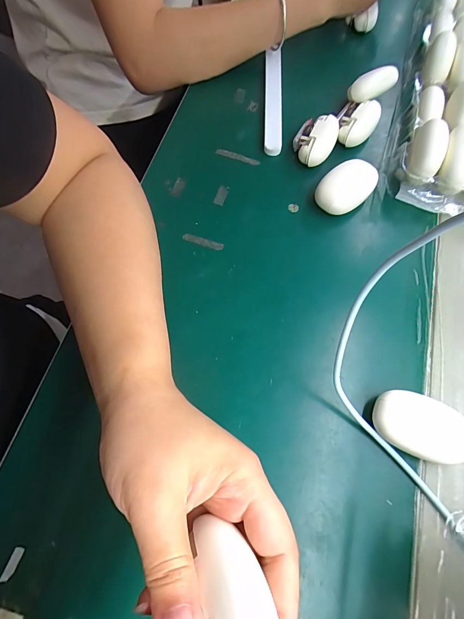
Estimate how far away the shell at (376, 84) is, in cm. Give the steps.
Opposite edges: (346, 97), (398, 71)
Real size ≈ 6.5 cm
Size in pixels = √((398 - 346)² + (97 - 71)²) = 58 px
Focal length ≈ 340 px
Depth = focal length × real size / size in pixels = 340 × 6.5 / 58 = 38.1 cm
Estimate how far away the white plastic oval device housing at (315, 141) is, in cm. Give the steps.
Opposite edges: (318, 116), (318, 165)
Real size ≈ 5.2 cm
Size in pixels = 165 - 116 = 49 px
Depth = focal length × real size / size in pixels = 340 × 5.2 / 49 = 36.1 cm
